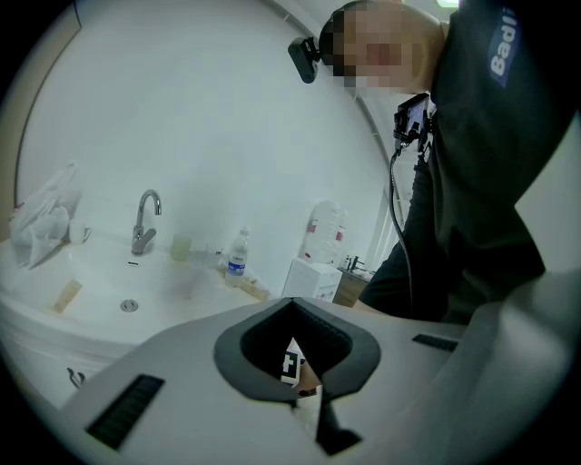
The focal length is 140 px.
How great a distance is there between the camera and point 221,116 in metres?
0.50

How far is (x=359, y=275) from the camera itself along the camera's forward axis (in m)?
1.48

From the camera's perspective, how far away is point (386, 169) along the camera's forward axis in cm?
231.3

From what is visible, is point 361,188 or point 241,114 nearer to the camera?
point 241,114

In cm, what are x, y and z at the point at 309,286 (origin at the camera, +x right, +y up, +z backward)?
(12.4, -36.7, -88.7)

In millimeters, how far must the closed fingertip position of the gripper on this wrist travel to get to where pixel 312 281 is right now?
822

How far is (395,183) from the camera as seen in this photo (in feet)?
8.73

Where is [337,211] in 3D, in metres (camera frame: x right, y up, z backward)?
(0.328, 0.150, -0.934)

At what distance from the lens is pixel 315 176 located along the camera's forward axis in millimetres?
1012

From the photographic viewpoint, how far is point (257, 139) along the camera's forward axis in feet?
2.15

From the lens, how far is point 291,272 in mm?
1028

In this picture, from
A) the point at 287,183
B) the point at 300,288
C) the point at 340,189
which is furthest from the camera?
the point at 340,189

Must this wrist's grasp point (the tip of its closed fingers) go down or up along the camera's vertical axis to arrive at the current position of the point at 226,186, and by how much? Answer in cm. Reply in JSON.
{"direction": "up", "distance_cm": 27.9}

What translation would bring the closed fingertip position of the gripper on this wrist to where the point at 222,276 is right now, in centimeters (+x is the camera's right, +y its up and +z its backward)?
(-30.6, -14.1, -44.1)

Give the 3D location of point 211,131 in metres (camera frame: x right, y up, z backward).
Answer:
(-0.367, 0.472, -0.501)

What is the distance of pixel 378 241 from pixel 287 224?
2.85m

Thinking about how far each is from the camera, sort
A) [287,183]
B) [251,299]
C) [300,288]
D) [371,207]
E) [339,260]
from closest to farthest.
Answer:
[251,299] < [287,183] < [300,288] < [339,260] < [371,207]

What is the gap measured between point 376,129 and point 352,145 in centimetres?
85.0

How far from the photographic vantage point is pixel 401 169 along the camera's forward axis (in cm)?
233.8

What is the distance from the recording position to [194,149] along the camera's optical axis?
0.48 m

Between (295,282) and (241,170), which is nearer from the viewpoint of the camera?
(241,170)

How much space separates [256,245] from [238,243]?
0.35 metres

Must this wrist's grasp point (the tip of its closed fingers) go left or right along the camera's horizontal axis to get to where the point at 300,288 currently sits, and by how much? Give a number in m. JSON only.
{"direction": "right", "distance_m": 0.058}

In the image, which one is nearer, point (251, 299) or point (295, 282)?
point (251, 299)

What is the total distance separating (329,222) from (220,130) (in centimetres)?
84.2

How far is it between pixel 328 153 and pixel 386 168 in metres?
2.13

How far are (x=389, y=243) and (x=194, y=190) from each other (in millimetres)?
4606
